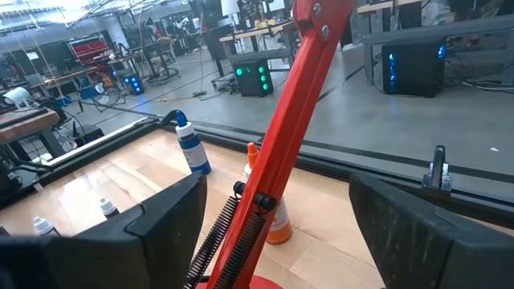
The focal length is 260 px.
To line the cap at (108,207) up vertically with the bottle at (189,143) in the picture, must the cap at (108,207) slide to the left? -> no
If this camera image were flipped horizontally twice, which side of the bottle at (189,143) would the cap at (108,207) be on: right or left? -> left
